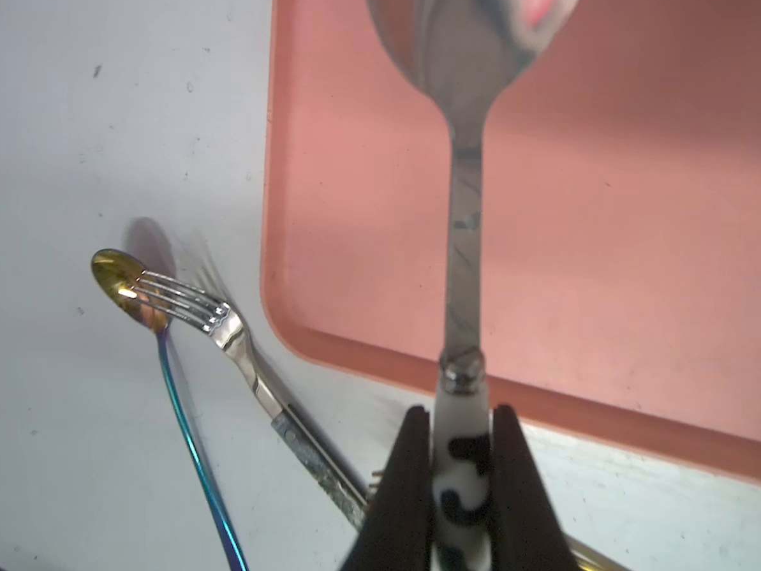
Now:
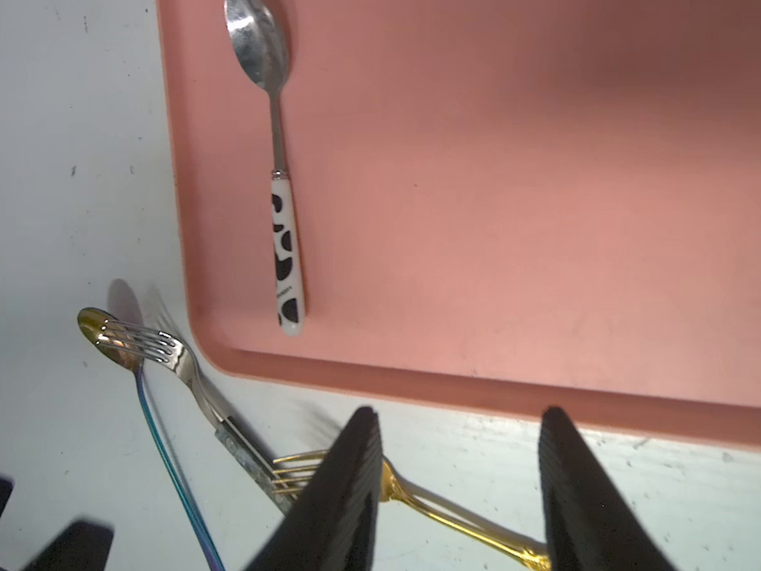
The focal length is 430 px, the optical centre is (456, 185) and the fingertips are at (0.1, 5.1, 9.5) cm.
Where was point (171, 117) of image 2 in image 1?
[275, 32]
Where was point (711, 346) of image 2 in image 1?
out of view
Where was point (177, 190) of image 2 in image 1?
[269, 127]
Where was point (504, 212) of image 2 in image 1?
[718, 237]
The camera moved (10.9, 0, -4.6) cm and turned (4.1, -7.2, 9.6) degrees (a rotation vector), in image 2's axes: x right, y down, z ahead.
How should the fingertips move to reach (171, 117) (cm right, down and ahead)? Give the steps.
Match in image 1: (275, 32)
Lens distortion: small
With the camera's turn undone = (275, 32) rotated by (-4.1, 7.2, -9.6) degrees = (320, 97)
Shift in x = 320 − 171 = 149 px
Pixels from centre = 320 − 456 = -136 px
Depth = (focal length × move right − pixels from centre × move ahead) ÷ shift = (430 × 10.9 − (-136) × (-4.6)) ÷ 149 = (4687 − 625.6) ÷ 149 = 4061.4 ÷ 149 = 27.3 cm
Right of the camera ≈ -18.1 cm
Down from the camera ≈ -4.0 cm
From the fingertips = (right, down, depth) − fingertips = (-18.1, -4.0, 27.3) − (0.1, 5.1, 9.5) = (-18.2, -9.1, 17.8) cm
Between the fingers? no
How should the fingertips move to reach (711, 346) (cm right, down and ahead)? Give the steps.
Match in image 1: out of view, so can't triangulate
Depth by eye ≈ 17.7 cm
Right of the camera ≈ 10.5 cm
Down from the camera ≈ 6.2 cm
From the fingertips = (right, down, depth) − fingertips = (10.5, 6.2, 17.7) − (0.1, 5.1, 9.5) = (10.4, 1.1, 8.2) cm
Between the fingers? no
